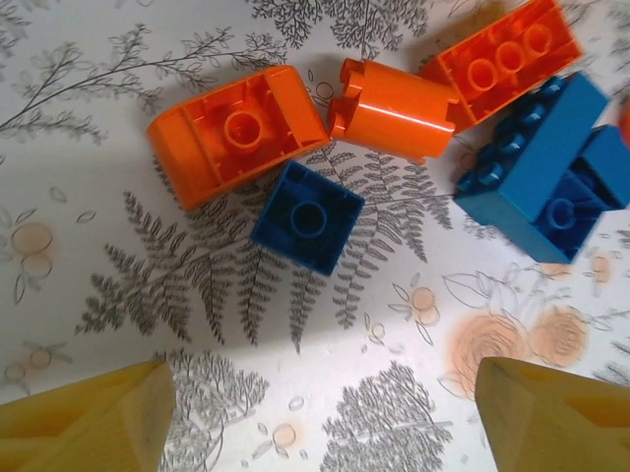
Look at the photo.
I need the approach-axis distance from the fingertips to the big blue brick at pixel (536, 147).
3 inches.
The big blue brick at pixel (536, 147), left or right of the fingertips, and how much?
3 inches to the right.
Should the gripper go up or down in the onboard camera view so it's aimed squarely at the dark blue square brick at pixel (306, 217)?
Up.
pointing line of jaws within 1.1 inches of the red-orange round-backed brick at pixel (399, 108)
No.
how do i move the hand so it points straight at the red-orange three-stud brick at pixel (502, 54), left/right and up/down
3 inches to the right, 3 inches up.
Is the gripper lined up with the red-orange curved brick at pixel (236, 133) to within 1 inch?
No.
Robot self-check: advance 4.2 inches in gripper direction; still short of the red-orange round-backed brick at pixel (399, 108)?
No.
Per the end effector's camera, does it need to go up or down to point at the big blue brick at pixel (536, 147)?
Up.
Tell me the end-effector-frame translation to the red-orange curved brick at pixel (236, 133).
1 inch to the left, 2 inches up, 3 inches forward.
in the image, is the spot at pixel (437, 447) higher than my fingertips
No.
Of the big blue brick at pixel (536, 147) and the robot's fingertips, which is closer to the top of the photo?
The big blue brick at pixel (536, 147) is closer to the top edge than the robot's fingertips.
